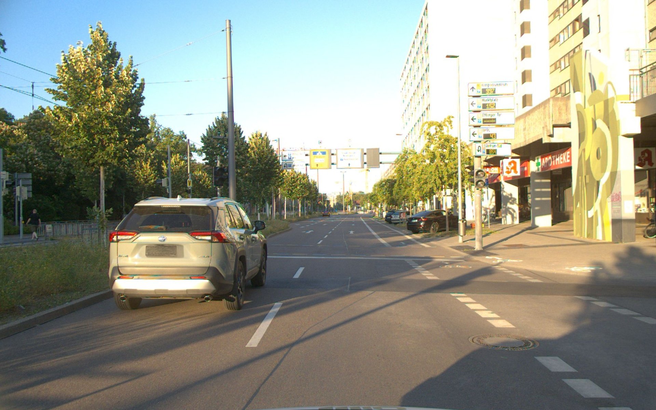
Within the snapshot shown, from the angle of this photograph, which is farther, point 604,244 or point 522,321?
point 604,244

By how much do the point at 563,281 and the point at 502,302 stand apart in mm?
3780

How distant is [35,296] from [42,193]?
64.2m

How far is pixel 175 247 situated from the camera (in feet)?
23.8

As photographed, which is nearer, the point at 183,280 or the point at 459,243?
the point at 183,280

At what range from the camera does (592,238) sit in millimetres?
23884

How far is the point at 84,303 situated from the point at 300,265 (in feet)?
24.4

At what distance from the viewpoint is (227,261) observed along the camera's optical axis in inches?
296

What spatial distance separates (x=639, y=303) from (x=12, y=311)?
9.38 m

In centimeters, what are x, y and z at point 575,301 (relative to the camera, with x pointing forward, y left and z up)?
(901, -396, -155)

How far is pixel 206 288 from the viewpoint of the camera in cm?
717

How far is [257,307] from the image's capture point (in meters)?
8.53

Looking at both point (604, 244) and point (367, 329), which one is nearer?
point (367, 329)

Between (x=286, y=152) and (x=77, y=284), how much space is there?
4659 centimetres

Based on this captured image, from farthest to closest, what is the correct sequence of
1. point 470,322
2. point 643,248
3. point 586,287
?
point 643,248 → point 586,287 → point 470,322

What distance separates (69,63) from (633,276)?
1566 centimetres

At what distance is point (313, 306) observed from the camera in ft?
28.5

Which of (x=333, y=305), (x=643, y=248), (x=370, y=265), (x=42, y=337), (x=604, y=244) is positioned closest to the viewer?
(x=42, y=337)

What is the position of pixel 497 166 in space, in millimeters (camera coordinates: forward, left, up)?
(43245, -12867, 2658)

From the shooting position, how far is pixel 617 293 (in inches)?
390

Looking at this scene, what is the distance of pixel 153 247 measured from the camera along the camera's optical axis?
7.31 metres

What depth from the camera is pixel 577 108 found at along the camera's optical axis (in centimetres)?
2578

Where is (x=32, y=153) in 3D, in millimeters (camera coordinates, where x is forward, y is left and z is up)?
(53210, 28990, 4413)
